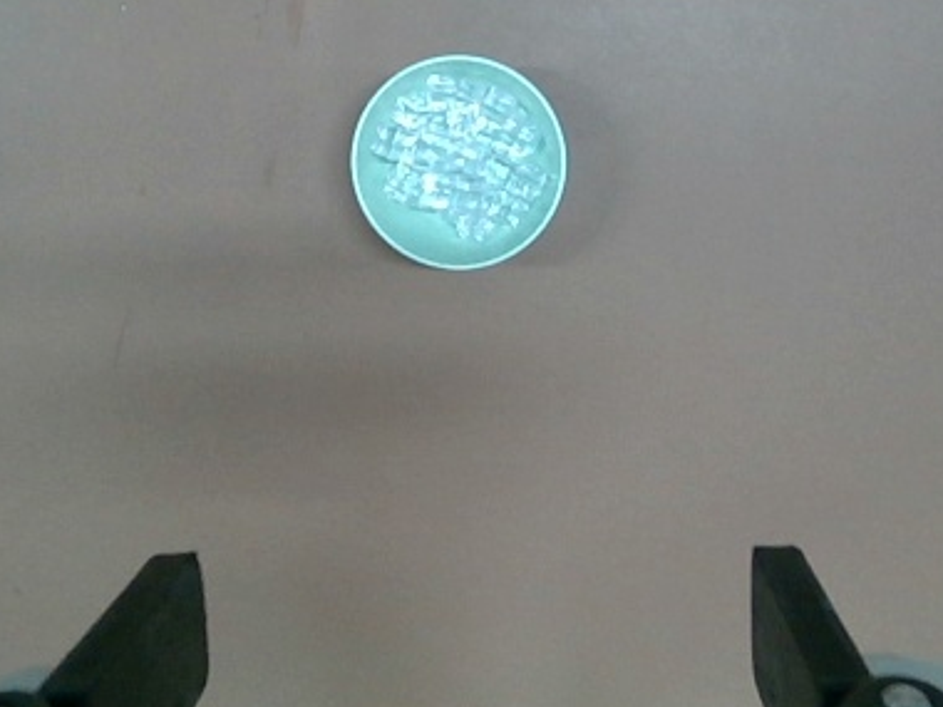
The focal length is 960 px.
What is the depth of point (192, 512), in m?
0.682
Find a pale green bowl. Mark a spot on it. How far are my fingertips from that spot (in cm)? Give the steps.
Where the fingertips would meet: at (478, 569), depth ~ 16.4 cm
Pale green bowl: at (418, 234), depth ~ 63.3 cm
Forward = object depth - fingertip depth = 63.3 - 16.4 = 46.9 cm
Right of the fingertips ~ -7.0 cm
Down from the fingertips ~ -5.0 cm
Distance = sqrt(forward**2 + right**2 + down**2) = sqrt(46.9**2 + (-7.0)**2 + (-5.0)**2) = 47.7 cm
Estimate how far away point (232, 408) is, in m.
0.673
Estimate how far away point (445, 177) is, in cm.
63.3
